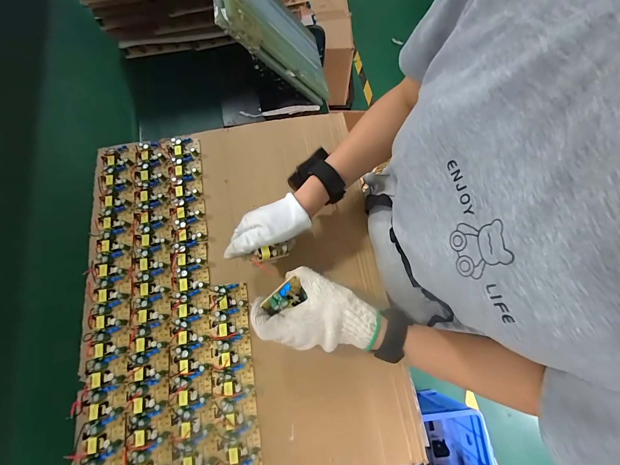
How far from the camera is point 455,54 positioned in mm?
217

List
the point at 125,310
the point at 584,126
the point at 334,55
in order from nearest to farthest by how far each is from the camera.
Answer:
the point at 584,126, the point at 125,310, the point at 334,55

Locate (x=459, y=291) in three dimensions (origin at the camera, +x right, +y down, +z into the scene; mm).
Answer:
(124, 49, 238)

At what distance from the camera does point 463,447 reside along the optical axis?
0.922m

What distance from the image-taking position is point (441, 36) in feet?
0.816

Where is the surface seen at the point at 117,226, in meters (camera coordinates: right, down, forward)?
(-0.285, -0.009, 0.424)

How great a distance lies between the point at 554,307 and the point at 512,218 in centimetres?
5.9

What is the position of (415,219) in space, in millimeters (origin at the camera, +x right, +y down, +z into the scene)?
(102, -12, 275)

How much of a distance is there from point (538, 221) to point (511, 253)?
27 mm

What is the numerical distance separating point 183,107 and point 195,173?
339mm

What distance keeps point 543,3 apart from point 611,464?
0.300 metres

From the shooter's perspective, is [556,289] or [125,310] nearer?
[556,289]

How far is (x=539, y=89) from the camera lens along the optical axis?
0.166m

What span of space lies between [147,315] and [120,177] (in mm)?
221

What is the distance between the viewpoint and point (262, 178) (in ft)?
1.509

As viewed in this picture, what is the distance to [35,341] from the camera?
2.327ft

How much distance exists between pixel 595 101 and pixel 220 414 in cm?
43.7

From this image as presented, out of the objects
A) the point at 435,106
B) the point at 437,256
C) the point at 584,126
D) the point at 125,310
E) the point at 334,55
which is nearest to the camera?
the point at 584,126

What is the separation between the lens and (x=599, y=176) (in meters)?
0.151

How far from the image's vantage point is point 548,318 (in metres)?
0.181

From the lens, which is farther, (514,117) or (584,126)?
(514,117)

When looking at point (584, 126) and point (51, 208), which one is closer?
point (584, 126)

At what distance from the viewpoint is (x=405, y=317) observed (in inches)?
16.05
